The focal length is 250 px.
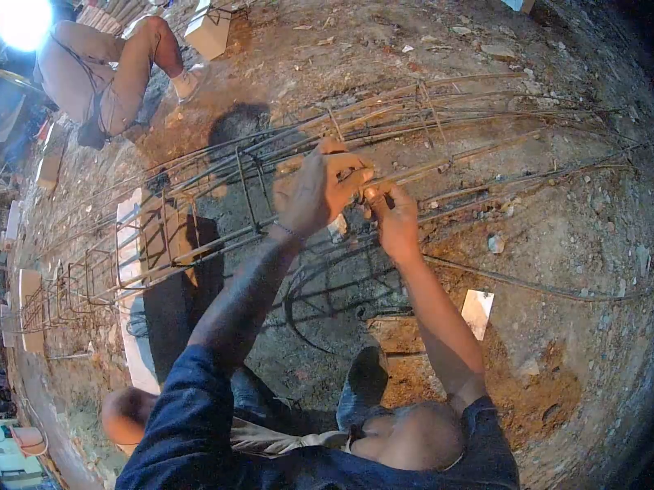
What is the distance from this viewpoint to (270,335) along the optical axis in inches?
22.54

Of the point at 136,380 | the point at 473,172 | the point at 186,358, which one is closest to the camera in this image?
the point at 186,358

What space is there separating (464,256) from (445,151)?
302mm

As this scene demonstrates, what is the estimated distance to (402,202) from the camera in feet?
1.088

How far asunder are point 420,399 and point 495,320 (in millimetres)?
272

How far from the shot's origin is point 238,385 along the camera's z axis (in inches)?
20.93

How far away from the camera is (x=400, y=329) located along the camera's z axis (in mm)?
549

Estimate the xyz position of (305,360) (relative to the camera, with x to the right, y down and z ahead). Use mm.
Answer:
(-48, 277, 558)

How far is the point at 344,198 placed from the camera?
0.291m

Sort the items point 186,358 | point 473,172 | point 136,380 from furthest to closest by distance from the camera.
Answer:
1. point 473,172
2. point 136,380
3. point 186,358

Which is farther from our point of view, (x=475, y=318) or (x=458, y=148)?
(x=458, y=148)

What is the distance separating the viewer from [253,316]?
28.3 cm

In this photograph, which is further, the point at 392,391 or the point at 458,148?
the point at 458,148

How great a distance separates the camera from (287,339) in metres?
0.567

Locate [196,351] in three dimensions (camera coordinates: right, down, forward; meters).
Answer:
(-0.148, 0.125, 0.244)

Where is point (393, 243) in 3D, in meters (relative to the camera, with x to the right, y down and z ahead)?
(0.091, -0.001, 0.337)

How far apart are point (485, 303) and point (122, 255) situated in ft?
2.983

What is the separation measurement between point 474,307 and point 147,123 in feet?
4.739

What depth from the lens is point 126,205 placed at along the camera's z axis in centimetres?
50.5

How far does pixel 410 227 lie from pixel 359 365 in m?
0.339

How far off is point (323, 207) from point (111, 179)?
1224mm

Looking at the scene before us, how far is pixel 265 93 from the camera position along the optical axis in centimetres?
76.4
